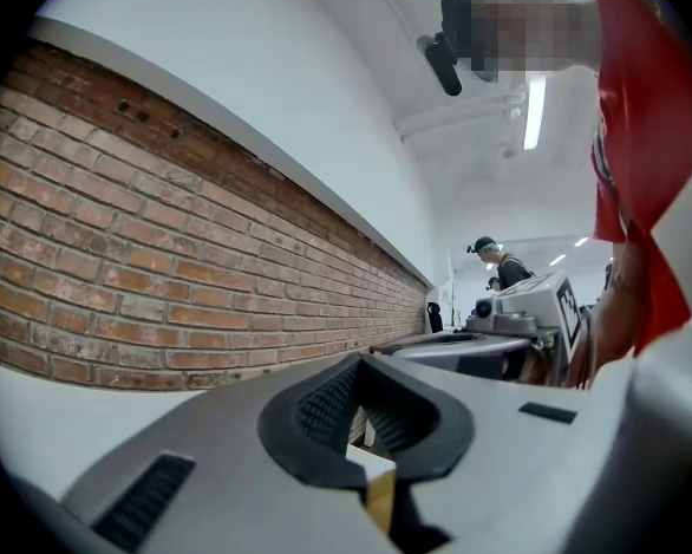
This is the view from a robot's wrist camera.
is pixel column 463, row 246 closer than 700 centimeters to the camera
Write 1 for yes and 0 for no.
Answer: 1
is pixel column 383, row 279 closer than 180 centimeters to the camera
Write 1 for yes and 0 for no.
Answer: 1
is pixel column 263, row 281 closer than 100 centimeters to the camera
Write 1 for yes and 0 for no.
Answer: 1
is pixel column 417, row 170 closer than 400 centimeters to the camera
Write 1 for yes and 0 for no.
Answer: 1
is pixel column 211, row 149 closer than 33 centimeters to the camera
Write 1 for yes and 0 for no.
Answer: 0
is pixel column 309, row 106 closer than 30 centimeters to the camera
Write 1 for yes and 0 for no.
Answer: 0
